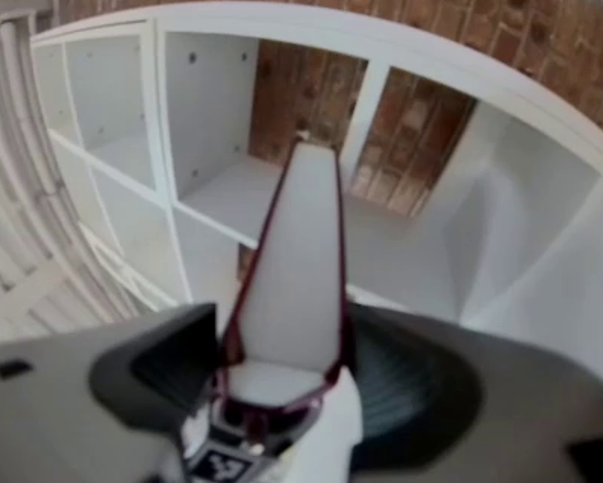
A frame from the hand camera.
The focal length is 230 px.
Q1. What is the depth value of the spot at pixel column 452, row 90? Tell me briefly.
A1. The depth is 13.2 inches.

Q2. What is the depth value of the spot at pixel column 215, row 190? Tell me briefly.
A2. The depth is 14.9 inches.

Q3. What is the depth value of the spot at pixel column 365, row 68? Tell me briefly.
A3. The depth is 14.2 inches.

